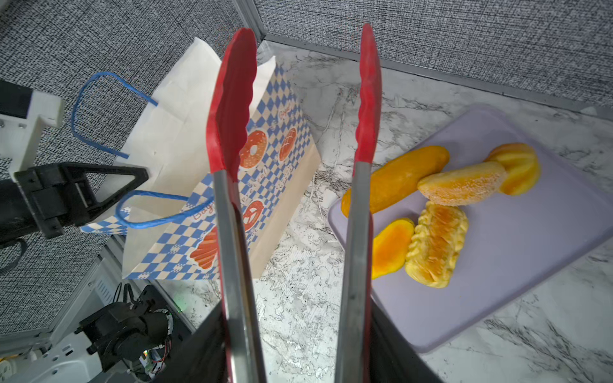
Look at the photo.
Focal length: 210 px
**Question:** What's the depth to the bag located at (265, 155)? Round it. Reply in plain English.
**Answer:** 28 cm from the camera.

**Question:** What's the depth to the tray located at (514, 259)? Round it. Reply in plain English.
**Answer:** 34 cm from the camera.

**Question:** What's the depth to point (203, 191)? Round it. Reply in plain English.
**Answer:** 23 cm from the camera.

**Question:** What's the depth to point (438, 351)? Round it. Reply in plain English.
**Answer:** 33 cm from the camera.

**Question:** What's the depth to point (73, 271)? Round it. Reply in plain English.
**Answer:** 58 cm from the camera.

**Question:** What's the depth to point (102, 208)? Round it. Reply in plain English.
**Answer:** 26 cm from the camera.

